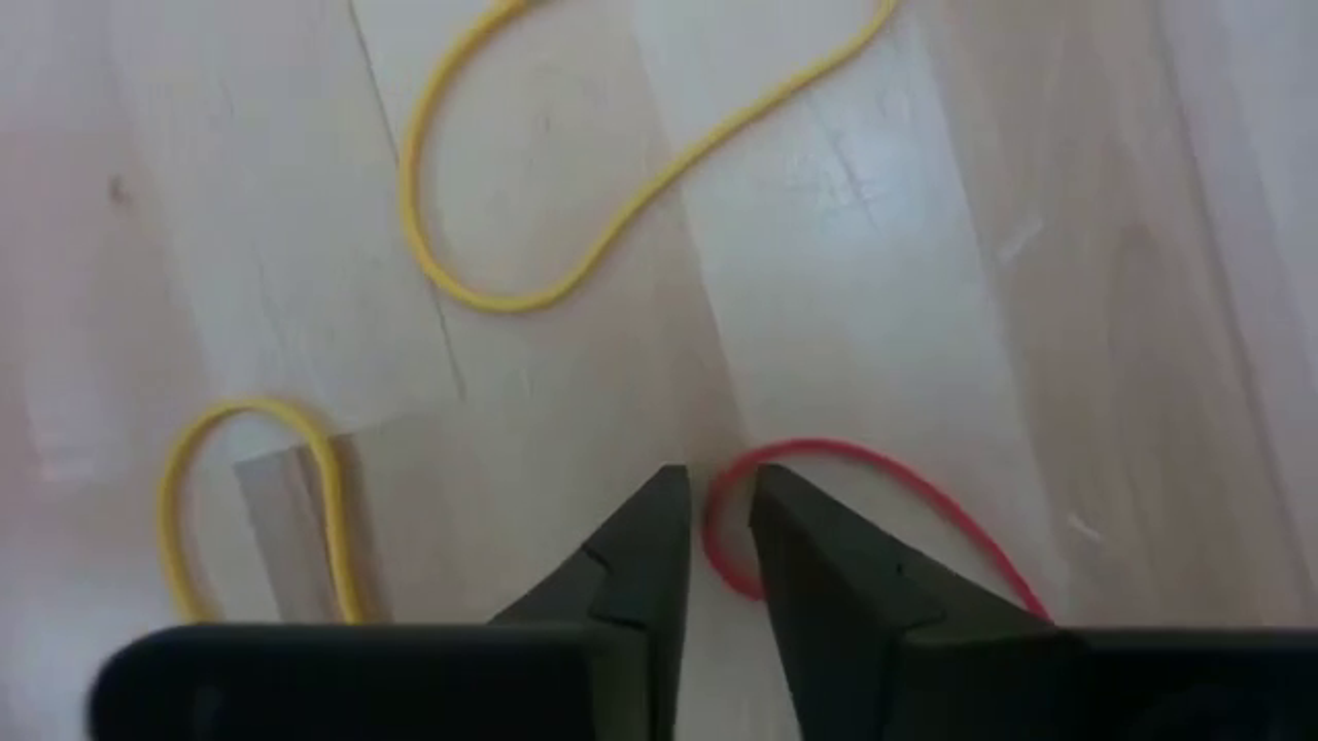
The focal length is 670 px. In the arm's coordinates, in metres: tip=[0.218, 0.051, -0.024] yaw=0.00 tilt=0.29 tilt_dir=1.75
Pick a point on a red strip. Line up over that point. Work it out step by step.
Red strip: pixel (808, 445)
Where the gripper would land: (725, 487)
Error right in the image: about 0.013 m
Error up in the image: about 0.008 m
Image right, in the arm's axes = (cos(yaw), sin(yaw)) = (cos(0.00), sin(0.00)) = (1.000, 0.000)
Image up, in the arm's axes = (-sin(yaw), cos(yaw)) = (0.000, 1.000)
Move = error right * image right + error up * image up = 0.013 * (1.000, 0.000) + 0.008 * (0.000, 1.000) = (0.013, 0.008) m
Goal = tip + move = (0.218, 0.051) + (0.013, 0.008) = (0.231, 0.059) m
Distance to move = sqrt(0.013^2 + 0.008^2) = 0.015 m
Already lined up (within 0.02 m)? 0.015 < 0.02, so yes
